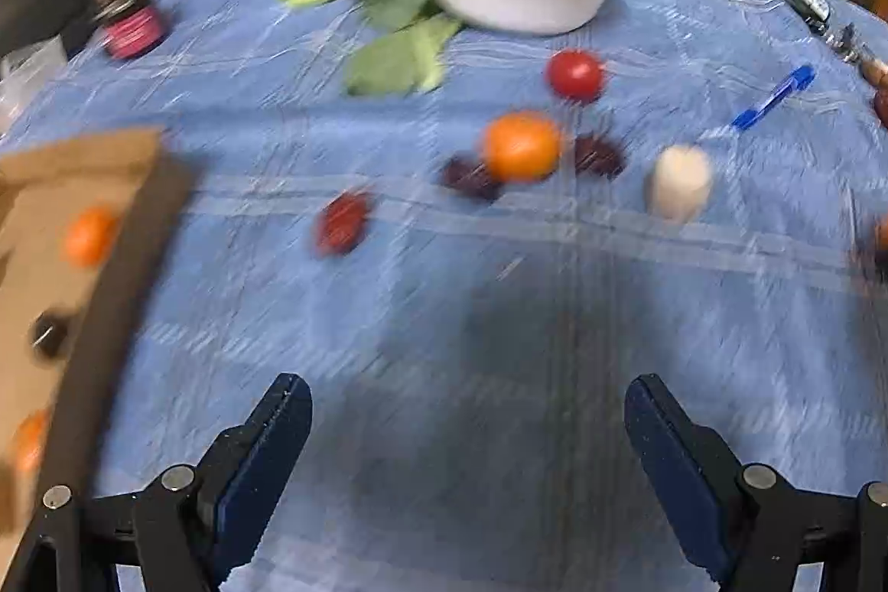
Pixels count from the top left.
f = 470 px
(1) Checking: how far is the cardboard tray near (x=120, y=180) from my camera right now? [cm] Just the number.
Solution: 21.7
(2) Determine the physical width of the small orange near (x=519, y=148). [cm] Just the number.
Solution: 3.4
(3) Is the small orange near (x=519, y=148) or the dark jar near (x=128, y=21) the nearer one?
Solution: small orange
